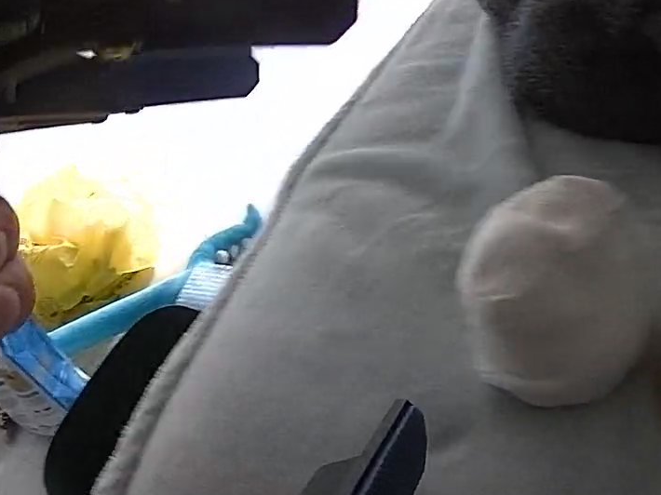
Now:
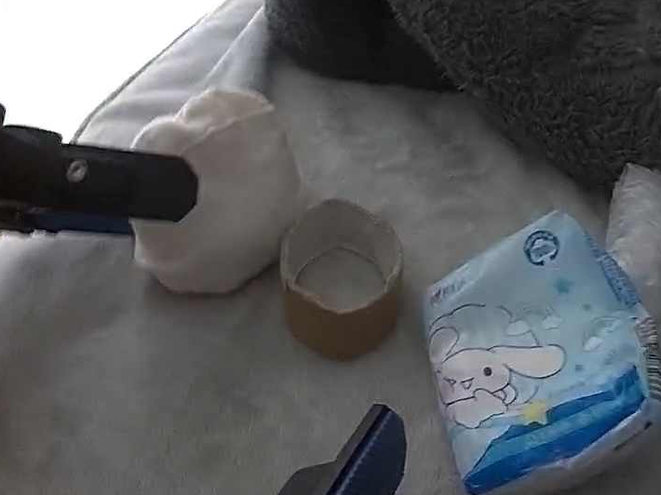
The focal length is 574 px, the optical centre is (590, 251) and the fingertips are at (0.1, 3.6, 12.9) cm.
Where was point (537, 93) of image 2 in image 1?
out of view
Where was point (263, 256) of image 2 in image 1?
[629, 362]
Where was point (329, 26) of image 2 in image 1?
[596, 85]
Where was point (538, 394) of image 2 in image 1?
out of view
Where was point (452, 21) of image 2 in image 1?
out of view
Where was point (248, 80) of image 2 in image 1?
[513, 142]
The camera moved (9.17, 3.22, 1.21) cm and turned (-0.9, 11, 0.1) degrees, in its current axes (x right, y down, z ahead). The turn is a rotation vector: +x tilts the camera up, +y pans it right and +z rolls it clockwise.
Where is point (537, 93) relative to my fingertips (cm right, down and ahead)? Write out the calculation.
Same point in image 1: out of view, so can't triangulate
Depth ≈ 23.6 cm
Right of the camera ≈ -2.2 cm
Down from the camera ≈ -6.7 cm
Offset = (right, down, depth) − fingertips = (-2.2, -6.7, 23.6) − (0.1, 3.6, 12.9) = (-2.3, -10.3, 10.7) cm
Between the fingers? no
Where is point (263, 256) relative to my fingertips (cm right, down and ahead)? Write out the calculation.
Same point in image 1: (629, 362)
Lens distortion: too large to triangulate
Depth ≈ 17.6 cm
Right of the camera ≈ -11.4 cm
Down from the camera ≈ 0.2 cm
Offset = (right, down, depth) − fingertips = (-11.4, 0.2, 17.6) − (0.1, 3.6, 12.9) = (-11.5, -3.4, 4.7) cm
Between the fingers? no
